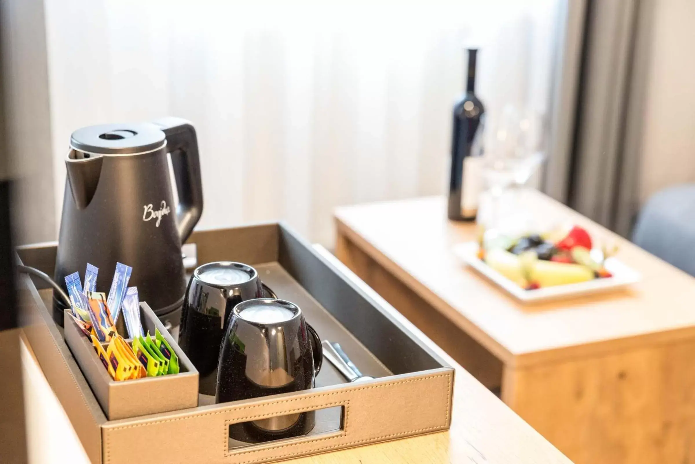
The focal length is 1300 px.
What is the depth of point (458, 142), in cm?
210.8
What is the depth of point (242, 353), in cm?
119.1
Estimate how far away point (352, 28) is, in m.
2.515
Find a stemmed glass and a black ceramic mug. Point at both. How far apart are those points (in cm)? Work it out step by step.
Stemmed glass: at (509, 172), depth ≈ 226.7 cm
Black ceramic mug: at (268, 365), depth ≈ 119.0 cm
Gap in the image plane ≈ 42.0 cm
Depth gap = 226.7 - 119.0 = 107.7 cm
Straight-line distance = sqrt(gap in the image plane^2 + depth gap^2) = sqrt(42.0^2 + 107.7^2) = 115.6 cm
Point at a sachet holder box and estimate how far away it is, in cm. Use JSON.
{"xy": [138, 387], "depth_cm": 113.9}
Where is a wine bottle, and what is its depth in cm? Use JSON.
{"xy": [466, 150], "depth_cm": 209.6}
